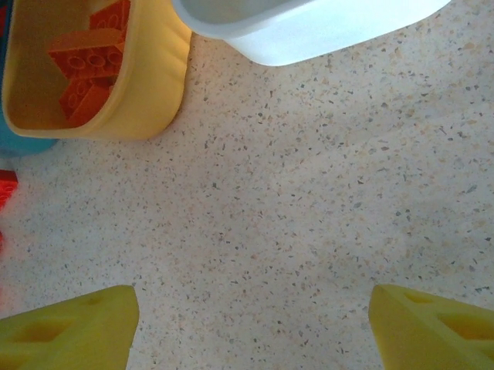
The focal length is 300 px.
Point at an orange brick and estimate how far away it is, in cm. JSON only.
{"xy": [85, 54], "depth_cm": 24.2}
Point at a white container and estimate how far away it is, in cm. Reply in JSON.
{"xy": [276, 32], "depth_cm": 14.5}
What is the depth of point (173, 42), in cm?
20.4
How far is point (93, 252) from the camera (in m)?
0.275
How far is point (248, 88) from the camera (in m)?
0.212
